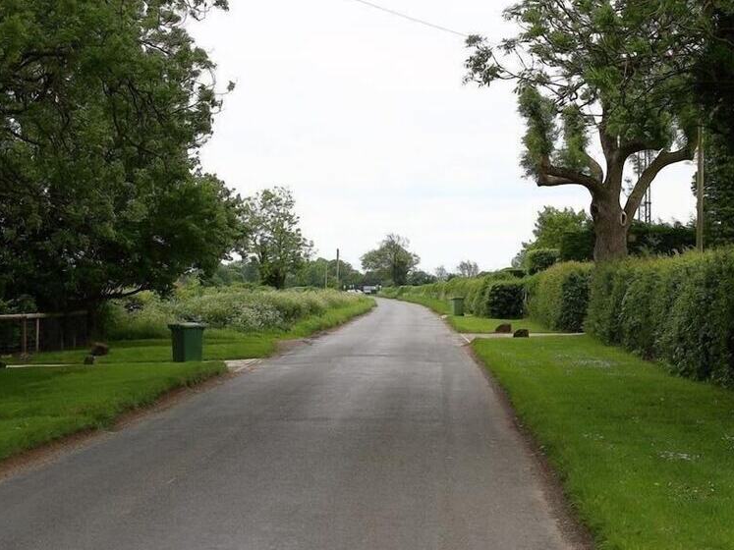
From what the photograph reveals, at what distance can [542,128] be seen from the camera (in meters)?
26.2

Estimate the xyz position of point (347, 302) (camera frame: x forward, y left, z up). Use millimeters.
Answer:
(65628, 1567, -2235)

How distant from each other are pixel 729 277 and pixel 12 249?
2107 centimetres

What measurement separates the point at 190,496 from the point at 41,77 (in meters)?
9.44

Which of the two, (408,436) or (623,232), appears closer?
(408,436)

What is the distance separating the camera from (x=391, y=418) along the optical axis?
1262 cm

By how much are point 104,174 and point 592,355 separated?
1302cm

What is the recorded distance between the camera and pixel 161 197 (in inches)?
1009

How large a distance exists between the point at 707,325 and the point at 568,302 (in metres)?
16.4

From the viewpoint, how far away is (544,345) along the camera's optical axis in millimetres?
25068

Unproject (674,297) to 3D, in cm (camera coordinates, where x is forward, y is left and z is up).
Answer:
(1857, -695, -50)

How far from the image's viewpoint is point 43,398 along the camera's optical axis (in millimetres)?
13932

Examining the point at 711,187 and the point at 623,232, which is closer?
the point at 623,232

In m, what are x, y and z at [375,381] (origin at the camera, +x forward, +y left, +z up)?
(17.64, -0.19, -2.29)

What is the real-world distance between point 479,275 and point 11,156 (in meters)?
54.3

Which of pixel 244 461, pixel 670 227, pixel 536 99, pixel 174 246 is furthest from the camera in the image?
pixel 670 227

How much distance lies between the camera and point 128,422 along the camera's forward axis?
1276 cm

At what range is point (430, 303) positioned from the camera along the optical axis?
77.7 m

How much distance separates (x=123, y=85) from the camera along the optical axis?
48.0 feet

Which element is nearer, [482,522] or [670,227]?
[482,522]

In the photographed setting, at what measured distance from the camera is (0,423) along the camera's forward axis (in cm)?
1156

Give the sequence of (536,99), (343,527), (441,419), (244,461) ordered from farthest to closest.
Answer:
(536,99) > (441,419) > (244,461) > (343,527)

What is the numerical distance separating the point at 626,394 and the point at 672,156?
19.6m
